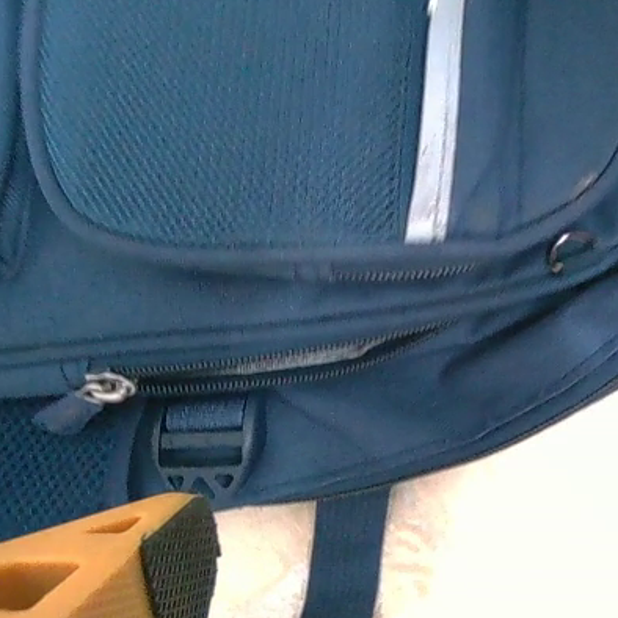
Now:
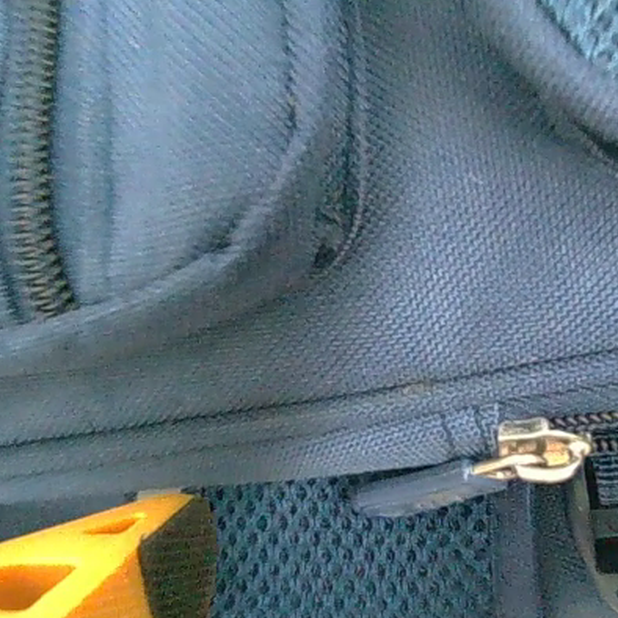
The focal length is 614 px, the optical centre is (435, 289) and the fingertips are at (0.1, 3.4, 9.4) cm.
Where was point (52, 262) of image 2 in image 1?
out of view
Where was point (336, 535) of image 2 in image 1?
[30, 444]
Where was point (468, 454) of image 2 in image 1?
[76, 386]
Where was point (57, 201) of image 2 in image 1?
out of view
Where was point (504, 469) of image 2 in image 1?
[87, 393]
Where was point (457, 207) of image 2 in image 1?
[65, 260]
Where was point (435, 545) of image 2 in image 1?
[82, 451]
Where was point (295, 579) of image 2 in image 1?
[0, 468]
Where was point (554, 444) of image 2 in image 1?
[109, 380]
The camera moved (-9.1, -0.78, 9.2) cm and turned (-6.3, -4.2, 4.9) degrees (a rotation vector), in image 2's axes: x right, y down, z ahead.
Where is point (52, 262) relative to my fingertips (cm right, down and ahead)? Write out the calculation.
Match in image 1: out of view, so can't triangulate
Estimated depth ≈ 7.5 cm
Right of the camera = (x - centre x) * depth / focal length = (52 - 435) * 7.5 / 614 = -4.7 cm
Down from the camera = (y - centre y) * depth / focal length = (262 - 289) * 7.5 / 614 = -0.3 cm
Offset = (right, down, depth) - fingertips = (-4.7, -0.3, 7.5) - (0.1, 3.4, 9.4) = (-4.8, -3.7, -1.9) cm
Is that point where the fingertips would close? no
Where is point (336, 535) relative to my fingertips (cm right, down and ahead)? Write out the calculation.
Match in image 1: (30, 444)
Lens distortion: small
Corrected for the turn = (30, 444) rotated by (6.3, 4.2, -4.9) degrees = (111, 399)
Parallax in x = 111 - 336 = -225 px
Pixels from centre = 111 - 435 = -324 px
Depth = (focal length * move right - pixels from centre * move ahead) / parallax = (614 * (-9.1) - (-324) * 9.2) / (-225) = (-5587.4 - (-2980.8)) / (-225) = -2606.6 / (-225) = 11.6 cm
Right of the camera = (x - centre x) * depth / focal length = (336 - 435) * 11.6 / 614 = -1.9 cm
Down from the camera = (y - centre y) * depth / focal length = (535 - 289) * 11.6 / 614 = 4.6 cm
Offset = (right, down, depth) - fingertips = (-1.9, 4.6, 11.6) - (0.1, 3.4, 9.4) = (-2.0, 1.2, 2.2) cm
Is that point where the fingertips would close? no
